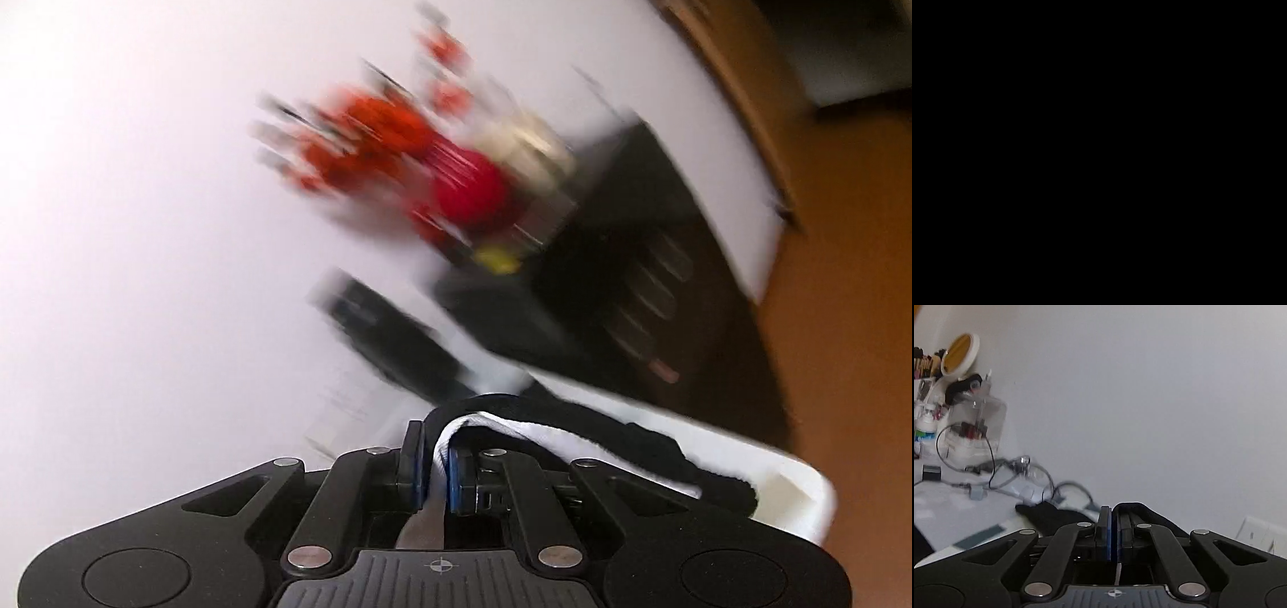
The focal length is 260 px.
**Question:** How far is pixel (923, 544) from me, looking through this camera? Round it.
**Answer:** 36 cm

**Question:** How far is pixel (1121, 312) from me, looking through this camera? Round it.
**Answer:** 76 cm

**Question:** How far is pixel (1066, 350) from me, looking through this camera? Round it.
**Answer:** 81 cm

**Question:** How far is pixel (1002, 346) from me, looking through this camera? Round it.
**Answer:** 88 cm

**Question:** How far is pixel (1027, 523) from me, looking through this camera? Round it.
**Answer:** 59 cm

